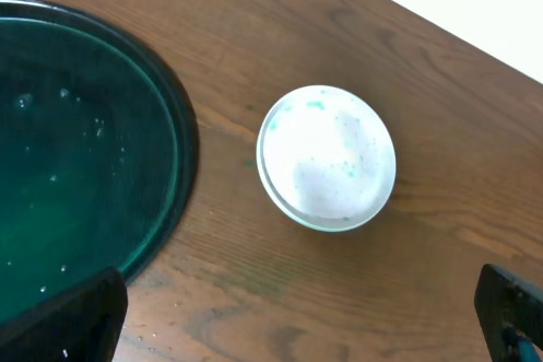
The left/right gap between the gripper fingers and the dark round tray at 72,130 measures 243 millimetres to the left.
The smeared plate at 325,147 lies to the gripper's right.
The approach-axis offset between the TCP and the dark round tray at 72,130 is 290 millimetres.
Along the gripper's pointing direction, the smeared plate at 325,147 lies ahead of the fingertips by 361 millimetres.
